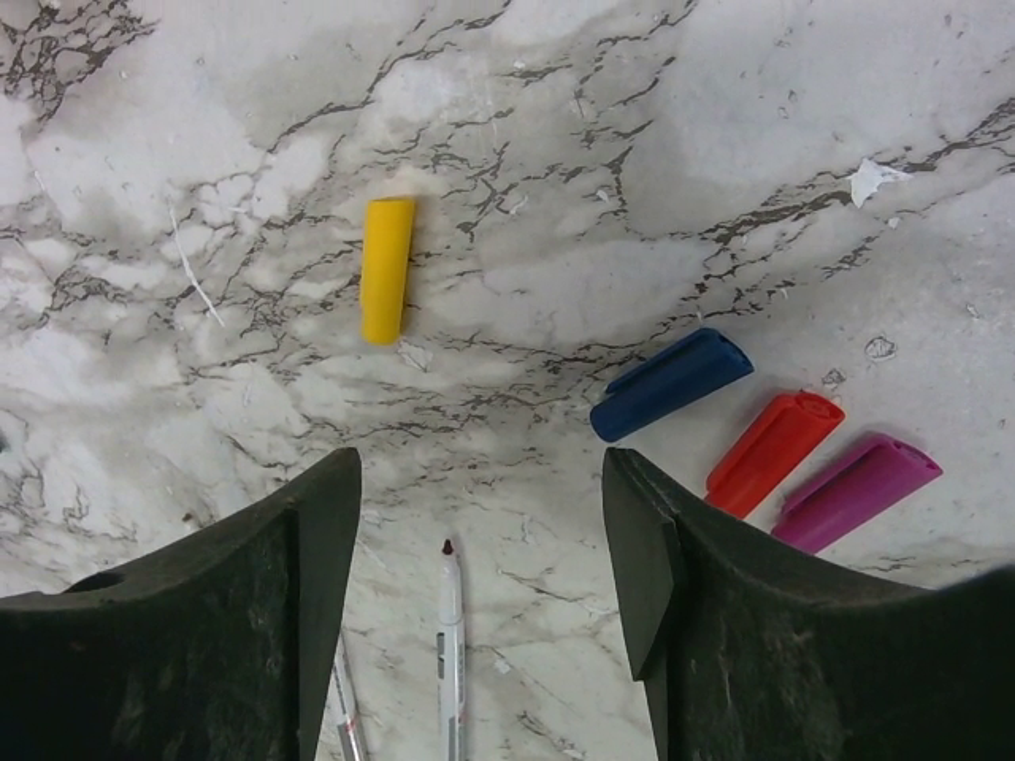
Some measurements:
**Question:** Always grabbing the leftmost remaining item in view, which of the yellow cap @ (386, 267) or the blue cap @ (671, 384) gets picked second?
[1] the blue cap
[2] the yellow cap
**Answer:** 1

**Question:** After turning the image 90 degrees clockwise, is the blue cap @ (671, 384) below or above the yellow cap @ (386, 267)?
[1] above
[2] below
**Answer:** 2

